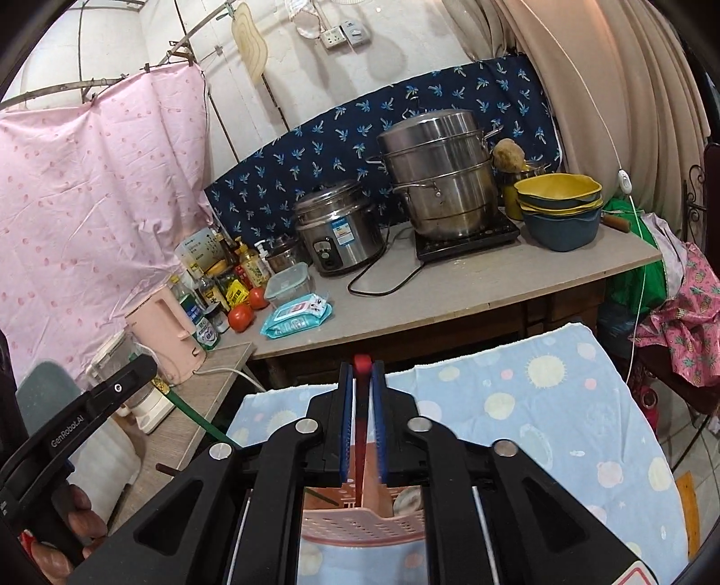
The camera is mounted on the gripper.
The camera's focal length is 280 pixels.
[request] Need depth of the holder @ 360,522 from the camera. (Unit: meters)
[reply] The camera is 0.184 m from the holder @ 360,522.
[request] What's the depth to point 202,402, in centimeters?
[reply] About 51.6 cm from the camera.
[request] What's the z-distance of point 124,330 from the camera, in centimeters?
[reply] Looks like 51.9 cm.
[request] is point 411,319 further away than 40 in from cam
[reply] No
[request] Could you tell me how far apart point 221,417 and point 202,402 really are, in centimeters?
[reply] Roughly 5.3 cm in a straight line.
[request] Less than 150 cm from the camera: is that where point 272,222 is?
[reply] Yes
